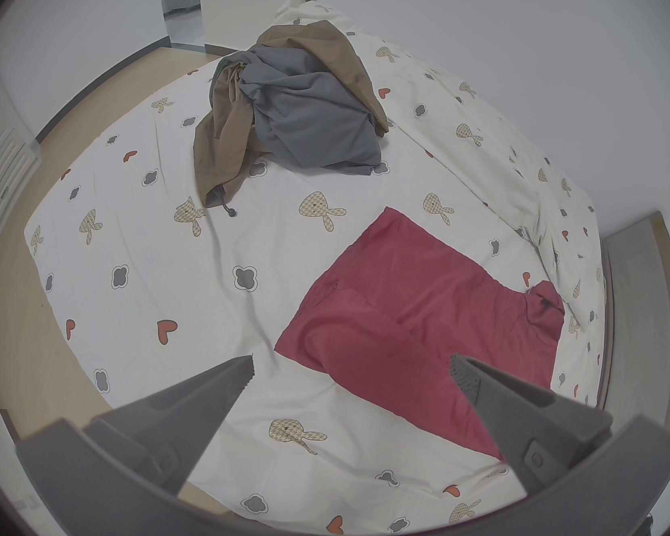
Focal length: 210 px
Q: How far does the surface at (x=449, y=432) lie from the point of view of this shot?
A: 28.0 cm
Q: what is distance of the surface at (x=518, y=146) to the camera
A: 52.0 cm
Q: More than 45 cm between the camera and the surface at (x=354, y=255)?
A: nope
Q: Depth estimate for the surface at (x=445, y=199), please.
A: 44.3 cm
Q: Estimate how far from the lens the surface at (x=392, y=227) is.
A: 37.7 cm
